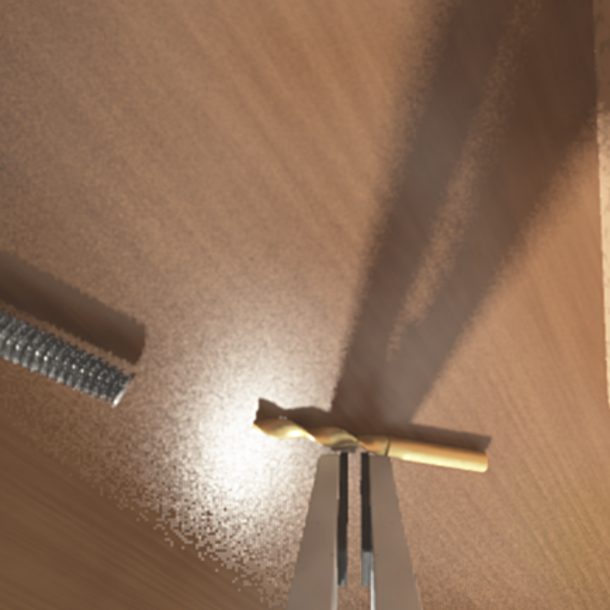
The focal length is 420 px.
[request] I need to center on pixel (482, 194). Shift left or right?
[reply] right
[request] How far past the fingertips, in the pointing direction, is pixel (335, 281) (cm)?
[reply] 0.5 centimeters
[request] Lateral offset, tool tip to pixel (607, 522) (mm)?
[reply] right by 73 millimeters
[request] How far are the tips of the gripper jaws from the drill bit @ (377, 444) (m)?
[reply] 0.008 meters
